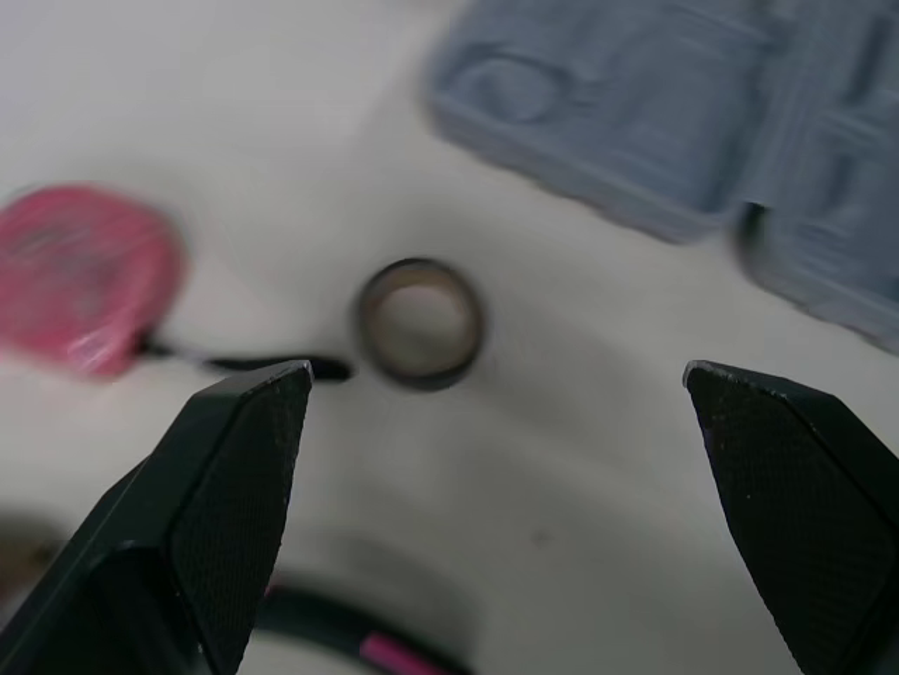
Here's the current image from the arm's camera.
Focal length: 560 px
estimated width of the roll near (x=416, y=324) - 4 centimeters
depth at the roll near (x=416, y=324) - 17 centimeters
